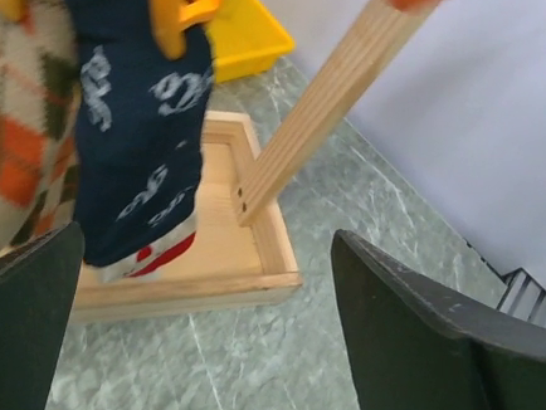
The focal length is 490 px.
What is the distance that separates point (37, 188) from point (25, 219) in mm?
21

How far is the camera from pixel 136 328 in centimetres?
48.0

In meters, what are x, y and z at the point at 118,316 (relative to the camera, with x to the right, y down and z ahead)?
(-0.152, 0.110, 0.477)

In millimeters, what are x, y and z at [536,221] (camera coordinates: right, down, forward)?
(382, 24, 756)

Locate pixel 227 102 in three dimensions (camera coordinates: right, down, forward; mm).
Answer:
(-67, -149, 707)

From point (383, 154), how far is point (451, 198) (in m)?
0.13

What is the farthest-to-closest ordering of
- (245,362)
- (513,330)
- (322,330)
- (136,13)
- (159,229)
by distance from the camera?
1. (322,330)
2. (245,362)
3. (159,229)
4. (136,13)
5. (513,330)

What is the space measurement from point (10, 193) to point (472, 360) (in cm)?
20.6

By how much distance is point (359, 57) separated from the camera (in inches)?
15.80

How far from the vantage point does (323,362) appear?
0.56 metres

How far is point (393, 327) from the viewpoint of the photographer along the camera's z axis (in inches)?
3.96

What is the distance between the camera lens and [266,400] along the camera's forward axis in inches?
19.94

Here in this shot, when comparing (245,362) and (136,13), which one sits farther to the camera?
(245,362)

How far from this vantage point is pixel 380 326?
0.11m

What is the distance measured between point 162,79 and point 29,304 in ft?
0.35

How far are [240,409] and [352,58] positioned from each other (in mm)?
345

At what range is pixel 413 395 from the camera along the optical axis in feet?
0.30

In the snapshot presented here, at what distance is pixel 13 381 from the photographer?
0.10m

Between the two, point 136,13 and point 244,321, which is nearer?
point 136,13

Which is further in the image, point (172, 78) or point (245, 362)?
point (245, 362)

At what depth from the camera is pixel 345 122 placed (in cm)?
81.1

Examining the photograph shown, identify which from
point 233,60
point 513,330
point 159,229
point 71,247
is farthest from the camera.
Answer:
point 233,60

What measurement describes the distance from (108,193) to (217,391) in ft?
1.08
